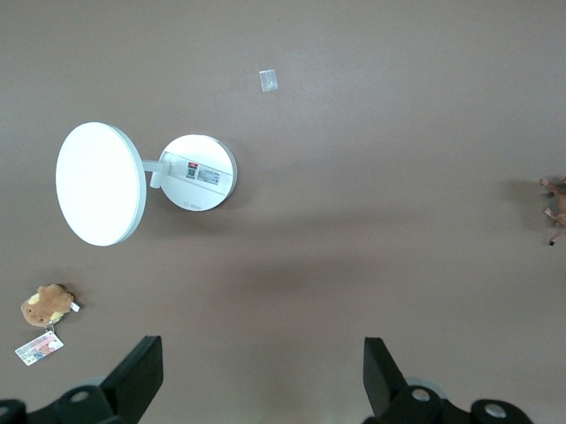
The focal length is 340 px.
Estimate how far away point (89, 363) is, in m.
0.642
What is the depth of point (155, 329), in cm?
62.1
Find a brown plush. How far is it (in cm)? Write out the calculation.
Location: (48, 305)
Opposite edges: (36, 294), (60, 318)
Span in the image = sqrt((60 - 36)^2 + (318 - 294)^2) = 34 px
Actual span ≈ 5.8 cm
Distance = focal length * actual span / span in the image = 340 * 5.8 / 34 = 58.0 cm
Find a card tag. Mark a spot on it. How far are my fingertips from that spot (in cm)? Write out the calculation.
Where the fingertips would meet: at (264, 345), depth ≈ 16.4 cm
Card tag: at (34, 351), depth ≈ 63.3 cm
Ahead = object depth - fingertip depth = 63.3 - 16.4 = 46.9 cm
Right of the fingertips ≈ -45.9 cm
Down from the fingertips ≈ 19.0 cm
Straight-line distance = sqrt(ahead^2 + right^2 + down^2) = sqrt(46.9^2 + (-45.9)^2 + 19.0^2) = 68.3 cm
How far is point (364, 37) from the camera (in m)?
0.508
